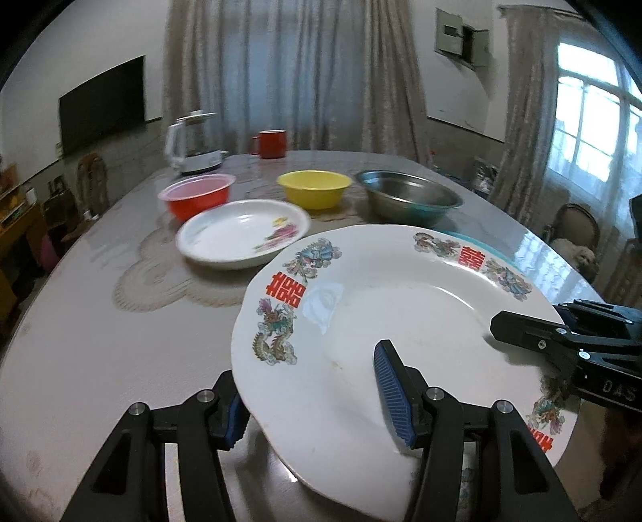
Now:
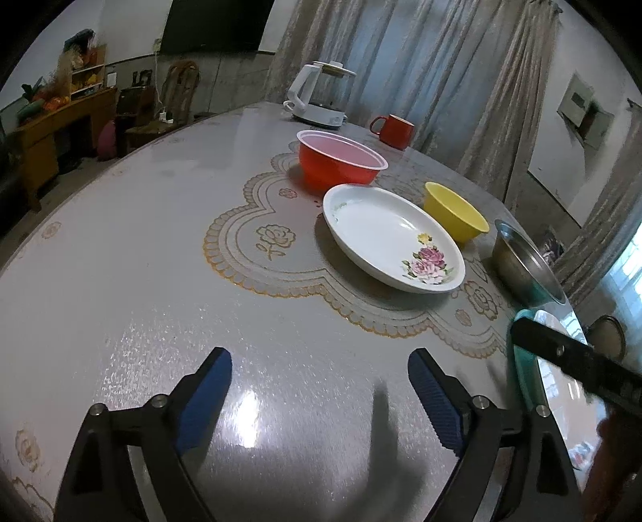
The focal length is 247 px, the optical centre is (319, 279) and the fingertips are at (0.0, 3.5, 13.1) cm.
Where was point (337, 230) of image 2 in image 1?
[192, 250]
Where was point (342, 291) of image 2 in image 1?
[202, 287]
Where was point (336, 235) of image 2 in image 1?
[190, 254]
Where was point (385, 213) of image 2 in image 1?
[241, 217]
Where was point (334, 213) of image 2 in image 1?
[193, 238]
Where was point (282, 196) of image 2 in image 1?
[162, 244]
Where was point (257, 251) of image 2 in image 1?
[145, 286]
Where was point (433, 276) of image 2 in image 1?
[282, 245]
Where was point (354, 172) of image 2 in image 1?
[207, 199]
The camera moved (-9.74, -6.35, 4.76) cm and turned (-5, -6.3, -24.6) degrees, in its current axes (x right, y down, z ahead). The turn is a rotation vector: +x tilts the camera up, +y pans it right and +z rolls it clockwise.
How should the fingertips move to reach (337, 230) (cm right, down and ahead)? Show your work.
Same point in image 1: (192, 250)
Lens distortion: too large to triangulate
Depth by eye ~ 18.7 cm
Right of the camera = (x - centre x) * depth / focal length = (337 - 319) * 18.7 / 247 = 1.4 cm
Down from the camera = (y - centre y) * depth / focal length = (230 - 279) * 18.7 / 247 = -3.7 cm
Offset = (right, down, depth) - fingertips = (1.4, -3.7, 18.7) - (0.0, 3.5, 13.1) = (1.4, -7.2, 5.6) cm
Would closing now pinch that exact spot? no
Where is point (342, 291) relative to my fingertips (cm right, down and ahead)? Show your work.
Same point in image 1: (202, 287)
Lens distortion: too large to triangulate
Depth by eye ~ 18.5 cm
Right of the camera = (x - centre x) * depth / focal length = (342 - 319) * 18.5 / 247 = 1.7 cm
Down from the camera = (y - centre y) * depth / focal length = (291 - 279) * 18.5 / 247 = 0.9 cm
Offset = (right, down, depth) - fingertips = (1.7, 0.9, 18.5) - (0.0, 3.5, 13.1) = (1.7, -2.6, 5.4) cm
Would closing now pinch that exact spot? no
